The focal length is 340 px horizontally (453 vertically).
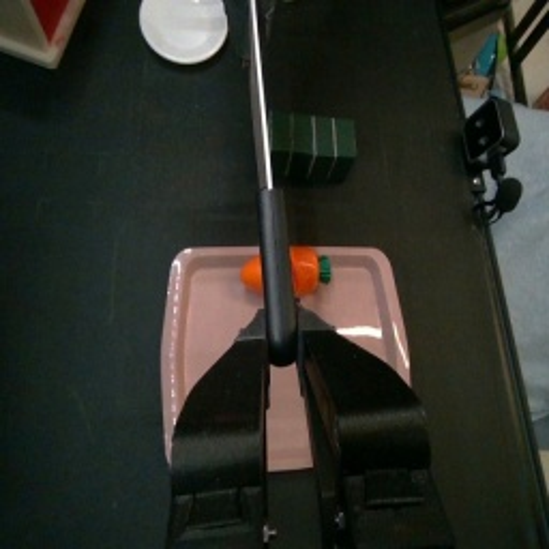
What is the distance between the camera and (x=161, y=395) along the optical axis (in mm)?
280

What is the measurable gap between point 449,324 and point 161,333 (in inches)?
10.78

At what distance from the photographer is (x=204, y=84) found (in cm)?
34.9

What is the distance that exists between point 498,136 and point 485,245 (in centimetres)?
9.4

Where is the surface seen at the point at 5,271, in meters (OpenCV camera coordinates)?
(-0.231, -0.003, 0.284)

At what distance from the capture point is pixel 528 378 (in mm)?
354

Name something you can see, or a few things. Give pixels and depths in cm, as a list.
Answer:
- pink cutting board (204, 344): 29.3 cm
- carrot (305, 271): 29.3 cm

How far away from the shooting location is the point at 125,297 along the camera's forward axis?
0.961ft

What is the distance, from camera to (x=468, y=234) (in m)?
0.356

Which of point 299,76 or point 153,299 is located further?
point 299,76

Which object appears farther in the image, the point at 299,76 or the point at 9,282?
the point at 299,76

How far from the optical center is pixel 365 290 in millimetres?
326

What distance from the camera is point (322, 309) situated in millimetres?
315

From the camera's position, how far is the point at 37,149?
30.9 centimetres

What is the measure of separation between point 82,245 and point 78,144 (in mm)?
77

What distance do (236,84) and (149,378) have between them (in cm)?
23.7

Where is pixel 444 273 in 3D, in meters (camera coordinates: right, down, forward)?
(0.174, -0.002, 0.343)
